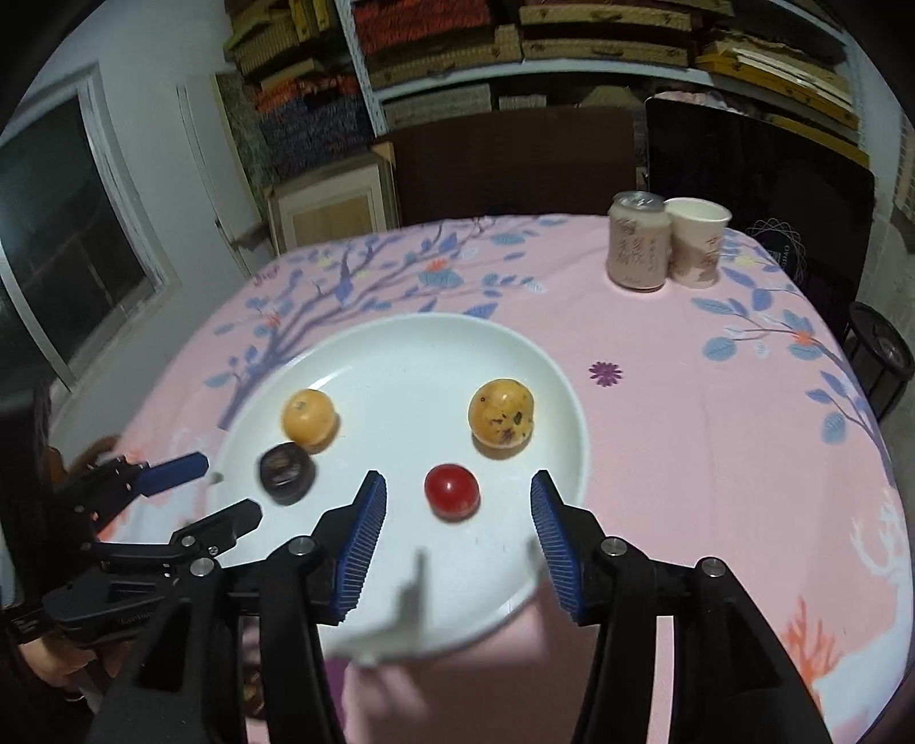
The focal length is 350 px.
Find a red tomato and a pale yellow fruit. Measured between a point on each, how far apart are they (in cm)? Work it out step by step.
Red tomato: at (452, 491), depth ≈ 18.1 cm
Pale yellow fruit: at (500, 414), depth ≈ 19.8 cm
Gap in the image plane ≈ 4.8 cm
Depth gap = 19.8 - 18.1 = 1.7 cm
Distance = √(gap in the image plane² + depth gap²) = √(4.8² + 1.7²) = 5.1 cm
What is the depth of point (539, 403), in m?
0.223
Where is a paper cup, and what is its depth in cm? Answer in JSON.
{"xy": [697, 220], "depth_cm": 24.8}
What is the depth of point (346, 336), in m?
0.295
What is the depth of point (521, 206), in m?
1.078
